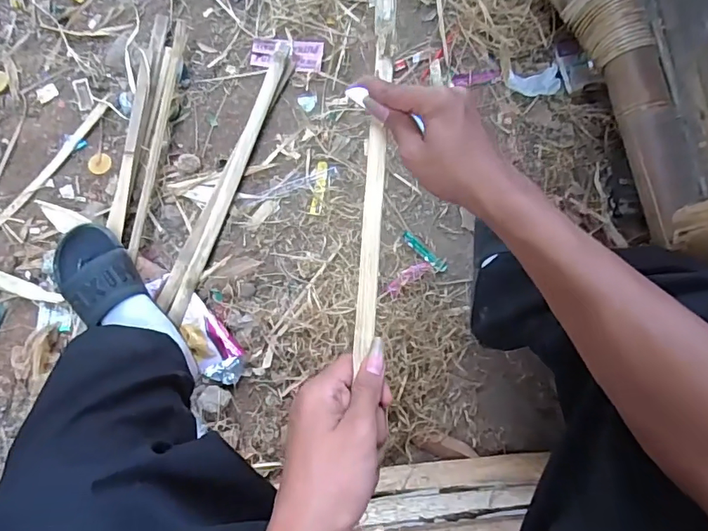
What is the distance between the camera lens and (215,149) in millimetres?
809

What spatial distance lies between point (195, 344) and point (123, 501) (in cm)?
48.1

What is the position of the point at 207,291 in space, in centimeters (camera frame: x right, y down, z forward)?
(-23.8, 4.3, 76.5)

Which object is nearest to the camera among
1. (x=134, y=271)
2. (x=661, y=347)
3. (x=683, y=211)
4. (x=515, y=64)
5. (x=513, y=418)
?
(x=661, y=347)

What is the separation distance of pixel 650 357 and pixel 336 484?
19.7cm

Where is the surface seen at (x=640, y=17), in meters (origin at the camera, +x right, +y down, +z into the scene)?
(0.346, -0.300, 0.601)

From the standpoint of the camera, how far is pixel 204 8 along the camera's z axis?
824 mm

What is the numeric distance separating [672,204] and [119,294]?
2.351 ft

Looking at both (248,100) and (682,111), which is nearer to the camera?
(682,111)

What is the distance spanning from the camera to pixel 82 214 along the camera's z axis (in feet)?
2.48

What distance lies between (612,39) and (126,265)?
2.332ft

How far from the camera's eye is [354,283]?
30.60 inches

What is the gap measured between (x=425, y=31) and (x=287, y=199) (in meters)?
0.39

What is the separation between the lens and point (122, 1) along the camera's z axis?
32.04 inches

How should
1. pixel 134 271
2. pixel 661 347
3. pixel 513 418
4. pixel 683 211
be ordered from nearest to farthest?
pixel 661 347 → pixel 683 211 → pixel 134 271 → pixel 513 418

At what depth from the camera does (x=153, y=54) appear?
0.78 m

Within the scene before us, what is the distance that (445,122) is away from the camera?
363 millimetres

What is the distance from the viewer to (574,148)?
2.740 ft

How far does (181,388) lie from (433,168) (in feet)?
1.20

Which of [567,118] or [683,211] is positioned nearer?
[683,211]

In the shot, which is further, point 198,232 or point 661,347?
point 198,232

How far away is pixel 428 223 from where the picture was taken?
32.22 inches

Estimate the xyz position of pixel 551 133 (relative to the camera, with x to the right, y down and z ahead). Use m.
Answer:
(0.339, -0.227, 0.846)
